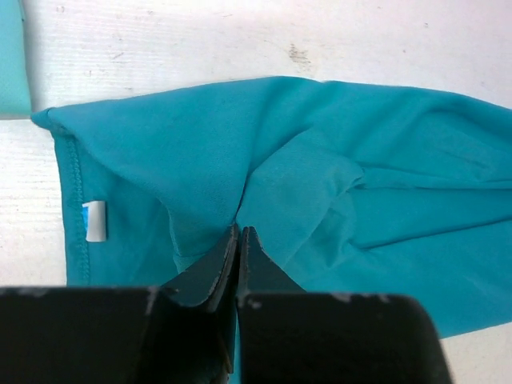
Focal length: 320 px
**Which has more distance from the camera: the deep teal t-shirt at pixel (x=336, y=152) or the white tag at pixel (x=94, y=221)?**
deep teal t-shirt

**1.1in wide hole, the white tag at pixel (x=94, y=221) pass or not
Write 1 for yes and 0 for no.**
1

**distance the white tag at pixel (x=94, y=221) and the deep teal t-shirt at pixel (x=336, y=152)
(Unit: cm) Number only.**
18

